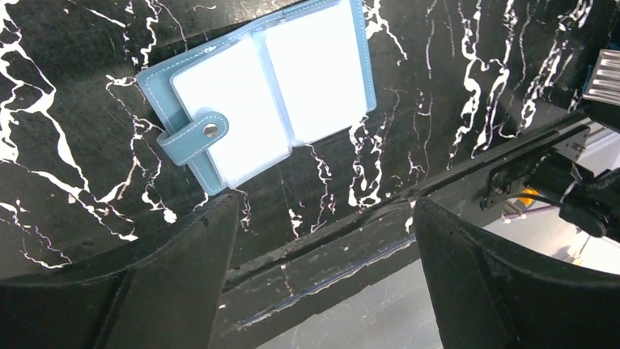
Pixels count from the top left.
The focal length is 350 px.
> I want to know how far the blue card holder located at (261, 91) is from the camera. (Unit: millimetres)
242 mm.
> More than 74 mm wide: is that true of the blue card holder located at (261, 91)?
yes
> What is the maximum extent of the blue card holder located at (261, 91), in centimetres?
Probably 16.6 cm.
